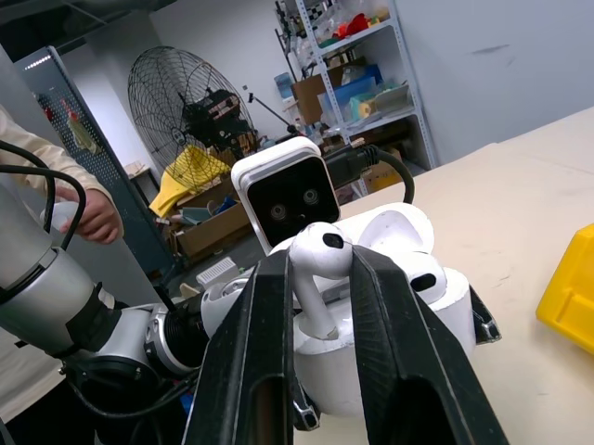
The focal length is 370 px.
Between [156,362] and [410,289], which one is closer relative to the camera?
[410,289]

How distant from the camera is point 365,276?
81 mm

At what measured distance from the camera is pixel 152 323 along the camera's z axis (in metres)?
0.30

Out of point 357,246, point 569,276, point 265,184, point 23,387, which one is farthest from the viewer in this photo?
point 23,387

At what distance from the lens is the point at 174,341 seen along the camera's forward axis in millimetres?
285

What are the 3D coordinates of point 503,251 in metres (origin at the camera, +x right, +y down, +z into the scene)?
(0.220, 0.029, 0.383)

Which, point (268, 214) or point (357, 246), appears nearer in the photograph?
point (357, 246)

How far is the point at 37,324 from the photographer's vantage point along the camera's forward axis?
0.814 ft

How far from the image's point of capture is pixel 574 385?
23.5 cm

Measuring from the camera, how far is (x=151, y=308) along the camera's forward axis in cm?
32.2

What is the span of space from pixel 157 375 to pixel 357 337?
0.26 meters

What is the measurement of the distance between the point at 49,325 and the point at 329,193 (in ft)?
0.71

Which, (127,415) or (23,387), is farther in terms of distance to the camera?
(23,387)

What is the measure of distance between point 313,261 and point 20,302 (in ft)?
0.78

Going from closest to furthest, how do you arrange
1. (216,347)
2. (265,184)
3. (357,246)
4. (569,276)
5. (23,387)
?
(216,347) < (357,246) < (265,184) < (569,276) < (23,387)

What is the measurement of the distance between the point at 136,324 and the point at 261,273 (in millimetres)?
260

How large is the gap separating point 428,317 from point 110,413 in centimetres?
29.7

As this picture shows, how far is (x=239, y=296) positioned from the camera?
0.08 meters

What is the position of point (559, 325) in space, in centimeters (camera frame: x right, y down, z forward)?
(17.5, 6.7, 24.0)

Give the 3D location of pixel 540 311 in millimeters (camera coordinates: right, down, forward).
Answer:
(171, 61, 252)

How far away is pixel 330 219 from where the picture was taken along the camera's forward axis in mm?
194

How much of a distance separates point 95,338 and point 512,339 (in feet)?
1.05

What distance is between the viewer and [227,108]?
1171 millimetres
